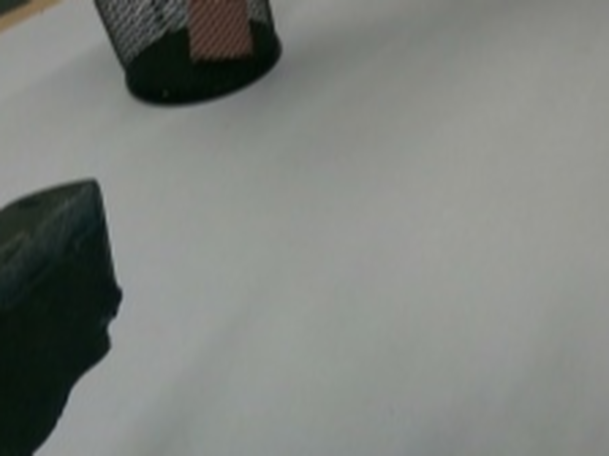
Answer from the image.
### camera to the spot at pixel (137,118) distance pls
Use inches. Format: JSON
{"result_in": 11.4}

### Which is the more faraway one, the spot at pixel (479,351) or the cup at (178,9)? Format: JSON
{"result": "cup at (178,9)"}

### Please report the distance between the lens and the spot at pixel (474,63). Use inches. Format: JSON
{"result_in": 10.7}

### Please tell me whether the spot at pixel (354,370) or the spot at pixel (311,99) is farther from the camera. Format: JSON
{"result": "spot at pixel (311,99)"}

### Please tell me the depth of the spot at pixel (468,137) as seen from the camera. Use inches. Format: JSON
{"result_in": 9.0}

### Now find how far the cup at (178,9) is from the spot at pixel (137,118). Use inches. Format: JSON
{"result_in": 2.2}

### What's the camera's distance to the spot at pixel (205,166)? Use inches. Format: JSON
{"result_in": 9.7}

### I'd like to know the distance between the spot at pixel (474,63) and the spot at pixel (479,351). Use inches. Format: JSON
{"result_in": 6.4}

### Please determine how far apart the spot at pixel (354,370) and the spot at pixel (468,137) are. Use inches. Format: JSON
{"result_in": 4.5}

